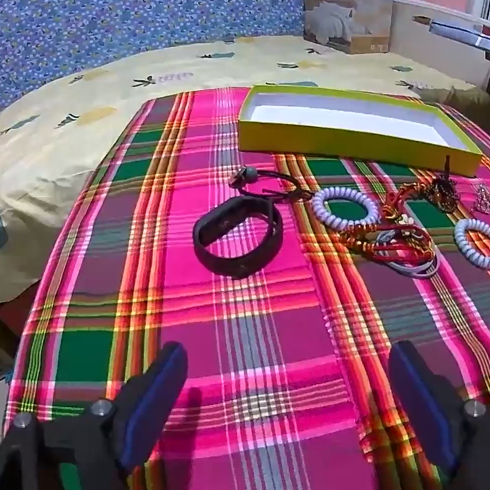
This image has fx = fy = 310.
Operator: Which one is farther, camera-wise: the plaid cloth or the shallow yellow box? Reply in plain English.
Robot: Farther: the shallow yellow box
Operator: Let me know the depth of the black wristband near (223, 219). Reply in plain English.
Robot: 0.212 m from the camera.
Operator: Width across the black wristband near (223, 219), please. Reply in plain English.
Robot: It's about 0.064 m across.
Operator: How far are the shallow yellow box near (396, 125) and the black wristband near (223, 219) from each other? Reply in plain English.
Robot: Roughly 0.309 m in a straight line.
